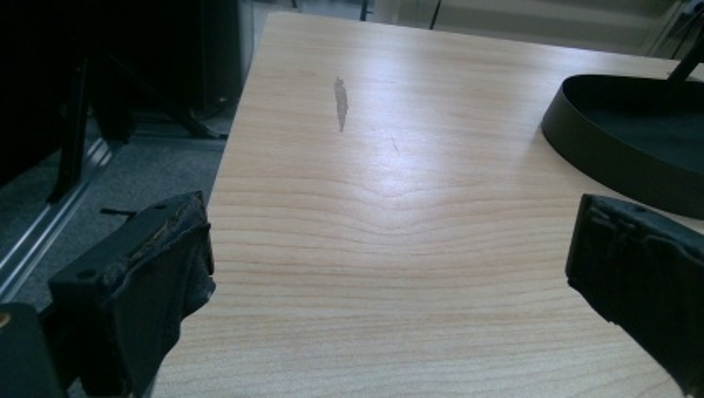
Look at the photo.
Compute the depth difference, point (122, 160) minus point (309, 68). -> Around 0.818 m, I think.
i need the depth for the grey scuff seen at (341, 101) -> The depth is 0.279 m.
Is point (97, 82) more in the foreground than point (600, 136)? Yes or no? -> No.
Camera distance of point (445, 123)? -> Roughly 0.276 m.
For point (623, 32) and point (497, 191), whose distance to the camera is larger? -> Point (623, 32) is farther.
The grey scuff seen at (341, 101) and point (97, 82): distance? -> Around 1.079 m.
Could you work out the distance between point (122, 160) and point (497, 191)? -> 1.237 m or so.
